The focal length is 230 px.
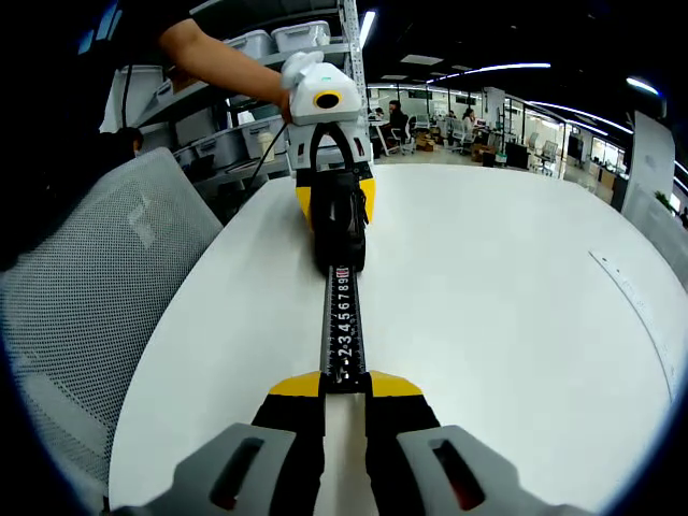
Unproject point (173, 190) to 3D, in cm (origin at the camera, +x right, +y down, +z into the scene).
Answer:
(-26.8, -11.5, 25.9)

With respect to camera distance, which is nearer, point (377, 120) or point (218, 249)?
point (218, 249)

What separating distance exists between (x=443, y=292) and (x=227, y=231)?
321mm

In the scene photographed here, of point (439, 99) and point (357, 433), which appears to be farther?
point (439, 99)

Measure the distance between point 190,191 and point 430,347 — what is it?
0.40 meters

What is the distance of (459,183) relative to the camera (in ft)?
1.37

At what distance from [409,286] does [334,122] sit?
0.638 feet

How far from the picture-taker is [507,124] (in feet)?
11.71

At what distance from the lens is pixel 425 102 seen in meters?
4.55

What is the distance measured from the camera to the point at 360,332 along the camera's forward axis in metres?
0.14

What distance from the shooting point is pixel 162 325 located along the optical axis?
0.17m

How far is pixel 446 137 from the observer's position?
440.1 centimetres

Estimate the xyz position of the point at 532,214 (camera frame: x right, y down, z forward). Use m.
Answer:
(0.325, -0.090, 0.295)

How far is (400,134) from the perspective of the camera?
12.536 feet

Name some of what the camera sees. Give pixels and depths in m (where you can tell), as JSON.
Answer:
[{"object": "blade", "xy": [342, 324], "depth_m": 0.151}, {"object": "grey mesh chair", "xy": [98, 312]}, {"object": "case", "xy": [339, 228], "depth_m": 0.186}]

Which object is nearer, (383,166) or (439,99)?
(383,166)

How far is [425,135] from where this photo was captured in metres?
4.37

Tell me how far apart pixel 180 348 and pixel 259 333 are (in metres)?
0.08
